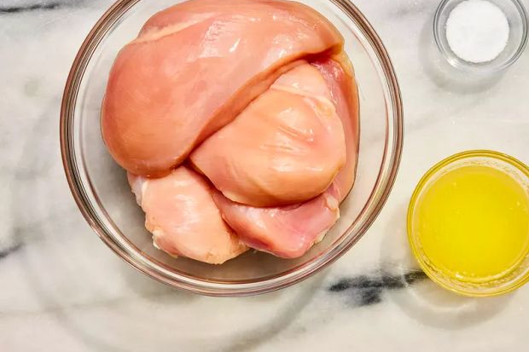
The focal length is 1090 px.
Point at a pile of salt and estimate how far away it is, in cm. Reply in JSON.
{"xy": [477, 31], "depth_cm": 71.6}
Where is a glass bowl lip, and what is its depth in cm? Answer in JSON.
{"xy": [390, 129], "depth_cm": 67.7}
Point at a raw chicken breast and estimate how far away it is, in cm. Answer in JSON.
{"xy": [202, 73], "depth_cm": 59.7}
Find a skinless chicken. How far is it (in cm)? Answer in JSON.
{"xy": [234, 126], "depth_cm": 60.9}
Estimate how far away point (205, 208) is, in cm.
61.6
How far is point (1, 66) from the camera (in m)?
0.706
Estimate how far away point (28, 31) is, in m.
0.706
